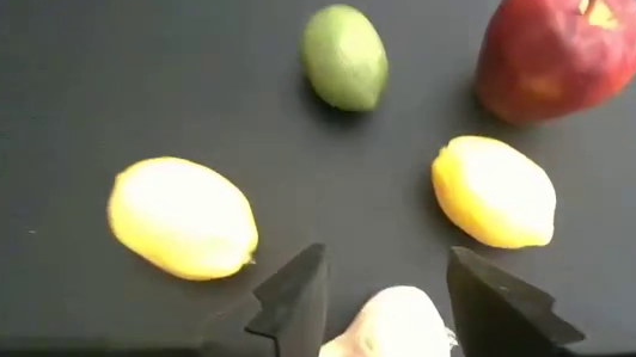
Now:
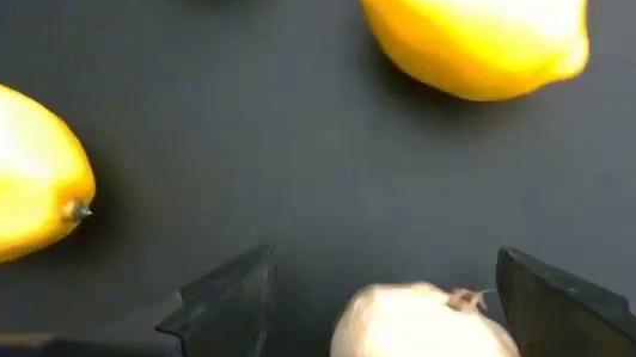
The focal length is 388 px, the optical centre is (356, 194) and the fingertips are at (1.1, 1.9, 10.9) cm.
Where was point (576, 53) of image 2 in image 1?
[547, 234]
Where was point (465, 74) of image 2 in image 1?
[484, 230]
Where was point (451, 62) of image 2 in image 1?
[477, 222]
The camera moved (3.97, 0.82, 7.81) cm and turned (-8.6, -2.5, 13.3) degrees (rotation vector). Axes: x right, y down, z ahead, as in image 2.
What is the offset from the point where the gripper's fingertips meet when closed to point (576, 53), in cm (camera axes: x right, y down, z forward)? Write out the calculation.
Same point in image 1: (547, 234)
Lens distortion: small
Without the rotation = (547, 234) rotated by (8.6, 2.5, -13.3) degrees = (567, 128)
Parallax in y = 128 − 53 = 75 px
Pixels from centre = 128 − 194 = -66 px
Depth = (focal length × move down − pixels from centre × move ahead) / parallax = (388 × 0.82 − (-66) × 7.81) / 75 = (318.16 − (-515.46)) / 75 = 833.62 / 75 = 11.1 cm
Right of the camera = (x − centre x) × depth / focal length = (576 − 356) × 11.1 / 388 = 6.3 cm
Down from the camera = (y − centre y) × depth / focal length = (53 − 194) × 11.1 / 388 = -4.0 cm
Offset = (right, down, depth) − fingertips = (6.3, -4.0, 11.1) − (1.1, 1.9, 10.9) = (5.2, -5.9, 0.2) cm
Between the fingers? no
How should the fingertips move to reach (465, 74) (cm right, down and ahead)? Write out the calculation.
Same point in image 1: (484, 230)
Lens distortion: small
Without the rotation = (484, 230) rotated by (8.6, 2.5, -13.3) degrees = (502, 139)
Parallax in y = 139 − 74 = 65 px
Pixels from centre = 139 − 194 = -55 px
Depth = (focal length × move down − pixels from centre × move ahead) / parallax = (388 × 0.82 − (-55) × 7.81) / 65 = (318.16 − (-429.55)) / 65 = 747.71 / 65 = 11.5 cm
Right of the camera = (x − centre x) × depth / focal length = (465 − 356) × 11.5 / 388 = 3.2 cm
Down from the camera = (y − centre y) × depth / focal length = (74 − 194) × 11.5 / 388 = -3.6 cm
Offset = (right, down, depth) − fingertips = (3.2, -3.6, 11.5) − (1.1, 1.9, 10.9) = (2.1, -5.5, 0.6) cm
Between the fingers? no
